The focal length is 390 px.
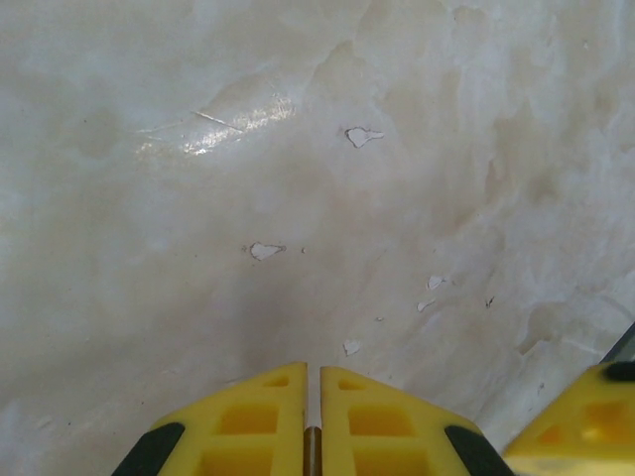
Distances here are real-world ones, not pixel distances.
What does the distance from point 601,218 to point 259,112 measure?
231mm

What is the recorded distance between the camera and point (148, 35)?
0.10 metres

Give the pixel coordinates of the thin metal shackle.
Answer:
[313, 451]

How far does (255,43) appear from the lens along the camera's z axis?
0.367 feet

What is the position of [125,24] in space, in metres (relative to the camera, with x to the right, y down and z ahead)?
(-0.045, -0.053, 0.095)

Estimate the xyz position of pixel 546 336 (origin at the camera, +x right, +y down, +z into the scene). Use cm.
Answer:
(13.7, 5.6, 22.5)

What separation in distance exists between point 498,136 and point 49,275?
0.18 metres

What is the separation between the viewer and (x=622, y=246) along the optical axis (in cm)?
25.9

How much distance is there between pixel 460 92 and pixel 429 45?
25 mm

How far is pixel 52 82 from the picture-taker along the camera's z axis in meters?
0.09

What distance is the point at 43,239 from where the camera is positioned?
0.306ft

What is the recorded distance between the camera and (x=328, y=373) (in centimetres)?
8.4

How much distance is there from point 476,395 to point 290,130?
0.16 meters

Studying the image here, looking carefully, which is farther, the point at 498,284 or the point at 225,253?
the point at 498,284

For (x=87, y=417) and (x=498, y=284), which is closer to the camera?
(x=87, y=417)

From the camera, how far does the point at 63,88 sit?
9.0cm

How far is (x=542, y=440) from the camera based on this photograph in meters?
0.11

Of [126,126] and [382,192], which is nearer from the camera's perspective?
[126,126]
